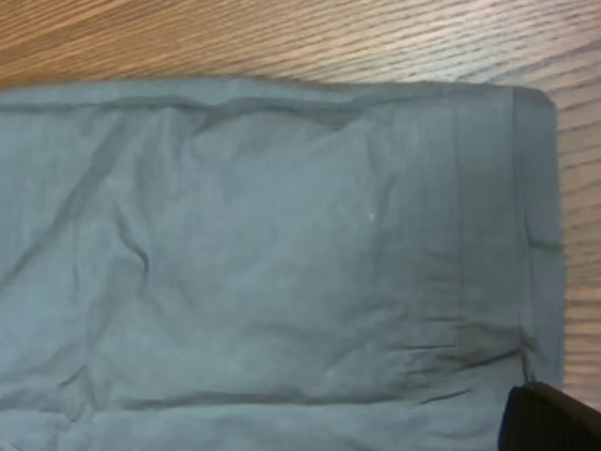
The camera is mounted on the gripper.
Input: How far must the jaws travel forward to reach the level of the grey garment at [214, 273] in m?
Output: 0.23 m.
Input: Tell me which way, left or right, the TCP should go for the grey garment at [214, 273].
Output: Left.
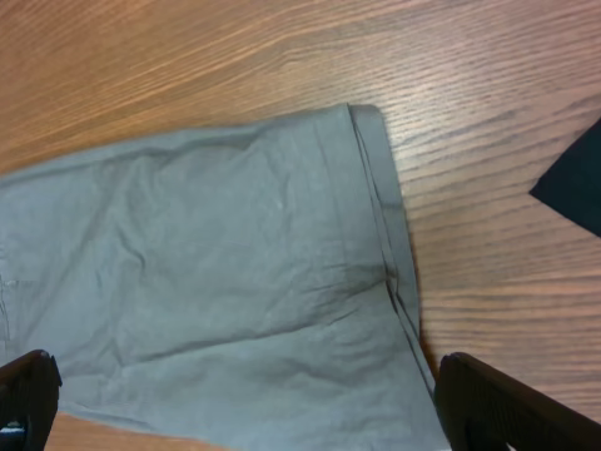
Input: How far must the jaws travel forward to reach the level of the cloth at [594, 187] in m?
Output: 0.18 m.
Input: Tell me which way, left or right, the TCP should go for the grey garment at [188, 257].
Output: Left.
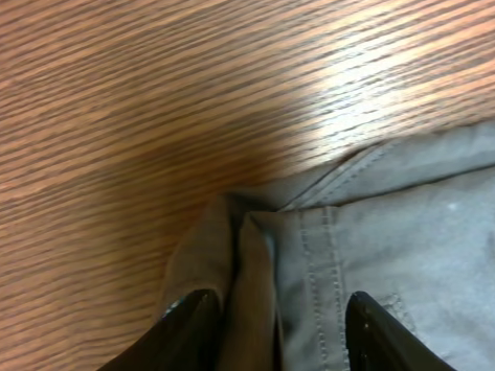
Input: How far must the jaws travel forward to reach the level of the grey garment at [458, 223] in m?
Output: 0.04 m.
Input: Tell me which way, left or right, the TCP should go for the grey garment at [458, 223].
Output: Right.
